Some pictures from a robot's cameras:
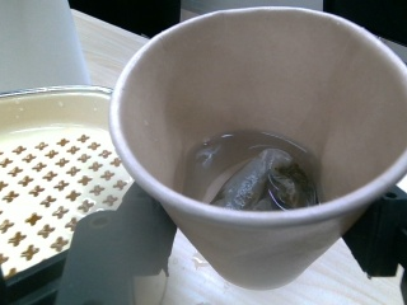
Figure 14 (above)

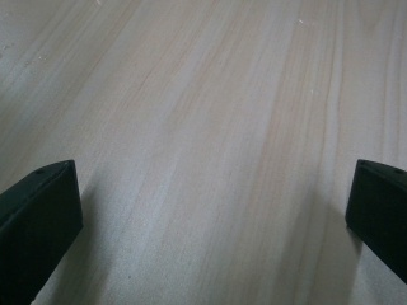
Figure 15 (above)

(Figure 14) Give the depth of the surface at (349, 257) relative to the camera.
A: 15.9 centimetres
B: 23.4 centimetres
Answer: B
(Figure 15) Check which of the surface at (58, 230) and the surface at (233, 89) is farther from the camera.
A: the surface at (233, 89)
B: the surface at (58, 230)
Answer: A
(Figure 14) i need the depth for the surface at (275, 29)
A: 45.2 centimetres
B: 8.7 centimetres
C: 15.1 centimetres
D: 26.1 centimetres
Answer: B
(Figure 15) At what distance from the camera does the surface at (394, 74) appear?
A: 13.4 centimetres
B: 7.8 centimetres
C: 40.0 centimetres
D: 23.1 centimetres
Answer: A
